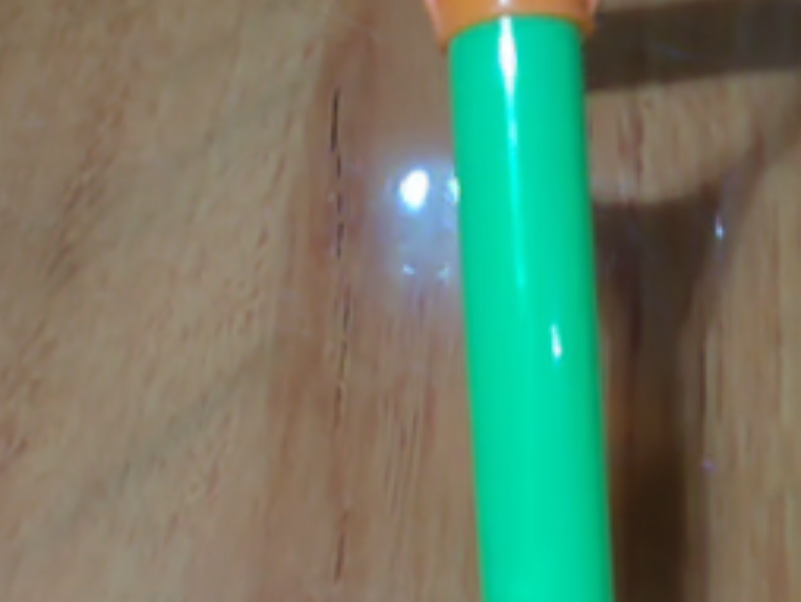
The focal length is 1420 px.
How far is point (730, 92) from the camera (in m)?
0.340
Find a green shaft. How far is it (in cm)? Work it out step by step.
Location: (515, 55)
Endpoints: (470, 409), (599, 401)
Size in the image = √((599 − 470)² + (409 − 401)²) = 129 px
Actual size ≈ 1.5 cm
Distance = focal length × actual size ÷ size in the image = 1420 × 1.5 ÷ 129 = 16.5 cm
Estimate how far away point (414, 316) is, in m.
0.328
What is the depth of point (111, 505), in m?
0.320
